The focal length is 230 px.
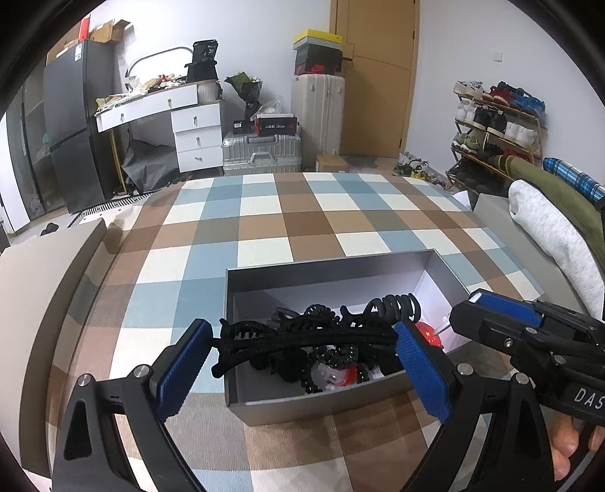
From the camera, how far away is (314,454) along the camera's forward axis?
117 mm

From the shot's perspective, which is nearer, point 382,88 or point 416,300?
point 416,300

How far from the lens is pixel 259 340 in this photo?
10.4cm

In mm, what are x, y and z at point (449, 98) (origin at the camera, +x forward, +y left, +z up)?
(1317, -1233, 1353)

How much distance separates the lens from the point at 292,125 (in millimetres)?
1207

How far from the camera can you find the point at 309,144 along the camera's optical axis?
146.4cm

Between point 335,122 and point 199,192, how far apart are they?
1353mm

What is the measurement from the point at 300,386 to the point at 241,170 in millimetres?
1350

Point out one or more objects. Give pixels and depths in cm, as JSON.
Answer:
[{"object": "open grey rectangular cardboard box", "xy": [325, 405], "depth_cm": 11.4}]

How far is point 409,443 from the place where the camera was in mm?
118

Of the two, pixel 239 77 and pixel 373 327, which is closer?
pixel 373 327

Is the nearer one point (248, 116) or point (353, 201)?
point (353, 201)

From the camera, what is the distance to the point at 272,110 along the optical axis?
1.41m

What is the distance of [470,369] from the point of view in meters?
0.06

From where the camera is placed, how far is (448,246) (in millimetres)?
310

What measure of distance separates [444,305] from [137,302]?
1.011 ft

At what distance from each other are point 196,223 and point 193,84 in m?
1.38

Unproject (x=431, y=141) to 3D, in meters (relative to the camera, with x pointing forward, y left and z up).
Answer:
(1.700, -1.177, 1.072)
